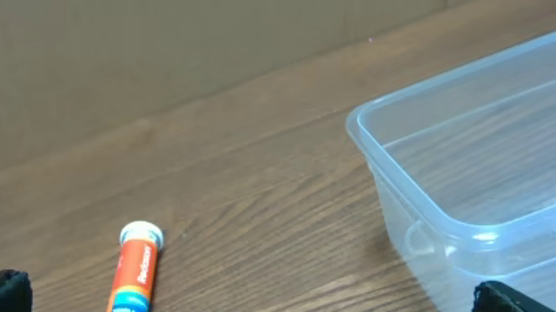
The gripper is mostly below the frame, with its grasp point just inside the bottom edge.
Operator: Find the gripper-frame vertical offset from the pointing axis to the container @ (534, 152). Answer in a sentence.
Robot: Shift 9 centimeters down.
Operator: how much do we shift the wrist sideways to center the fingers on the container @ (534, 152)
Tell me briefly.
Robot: Around 21 centimeters to the right.
